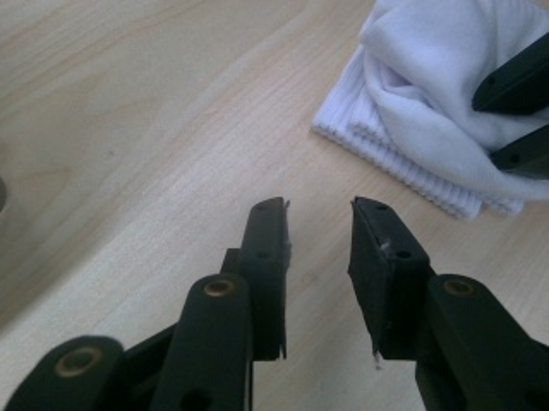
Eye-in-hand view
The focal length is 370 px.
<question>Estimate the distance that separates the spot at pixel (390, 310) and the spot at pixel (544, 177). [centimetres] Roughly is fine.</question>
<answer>9cm.</answer>
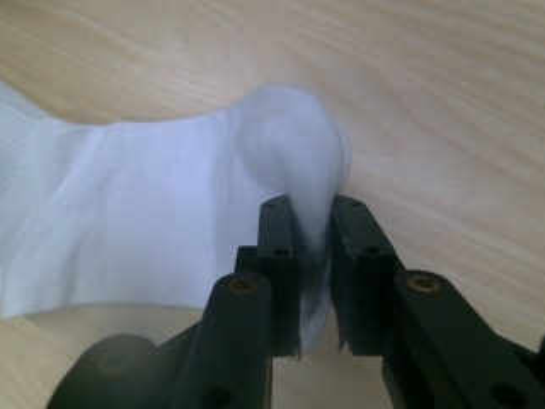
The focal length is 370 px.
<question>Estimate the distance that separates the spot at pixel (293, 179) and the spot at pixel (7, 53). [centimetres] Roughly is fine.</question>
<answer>18cm.</answer>
